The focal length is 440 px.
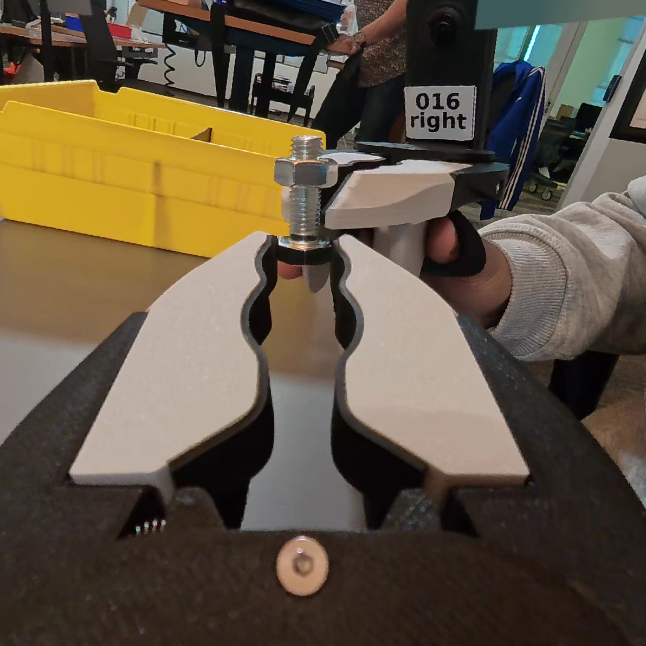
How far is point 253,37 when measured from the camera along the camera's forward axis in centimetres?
144.3

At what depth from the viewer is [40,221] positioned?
0.357 metres

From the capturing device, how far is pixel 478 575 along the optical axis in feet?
0.176

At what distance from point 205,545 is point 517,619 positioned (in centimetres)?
3.5

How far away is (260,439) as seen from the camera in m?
0.076

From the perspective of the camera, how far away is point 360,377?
8.1 cm

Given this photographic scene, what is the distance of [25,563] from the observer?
0.187 ft

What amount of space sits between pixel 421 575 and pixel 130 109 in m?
0.562

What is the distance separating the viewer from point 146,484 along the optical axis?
0.215ft

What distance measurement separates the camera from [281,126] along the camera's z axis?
490 mm

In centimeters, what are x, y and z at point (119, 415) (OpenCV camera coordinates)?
(-3.4, 1.5, 7.3)

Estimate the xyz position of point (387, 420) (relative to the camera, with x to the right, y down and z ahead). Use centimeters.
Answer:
(1.0, 1.5, 7.4)

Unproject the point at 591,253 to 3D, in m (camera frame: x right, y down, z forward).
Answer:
(0.190, -0.052, 0.312)

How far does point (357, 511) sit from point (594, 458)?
157 millimetres

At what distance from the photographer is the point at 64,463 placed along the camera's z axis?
67 mm
